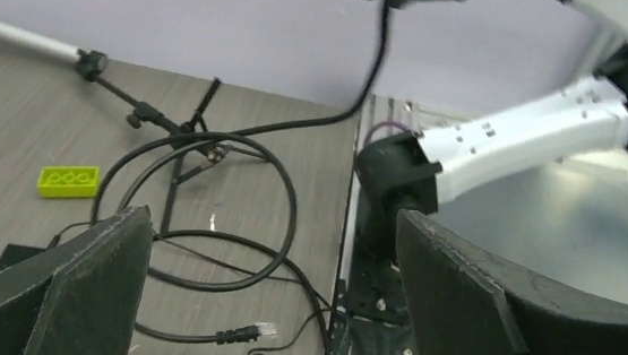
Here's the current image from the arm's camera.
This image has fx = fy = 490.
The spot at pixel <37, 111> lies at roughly 0.657 m from the camera.
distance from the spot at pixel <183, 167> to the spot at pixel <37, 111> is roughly 0.236 m
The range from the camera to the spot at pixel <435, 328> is 0.116 m.
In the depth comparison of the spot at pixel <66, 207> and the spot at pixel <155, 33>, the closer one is the spot at pixel <66, 207>.
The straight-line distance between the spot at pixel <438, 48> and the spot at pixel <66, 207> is 0.553 m.
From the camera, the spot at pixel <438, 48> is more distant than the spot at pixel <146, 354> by 0.282 m.
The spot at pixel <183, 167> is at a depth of 0.626 m.
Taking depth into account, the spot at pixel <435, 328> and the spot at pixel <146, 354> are 0.400 m apart.
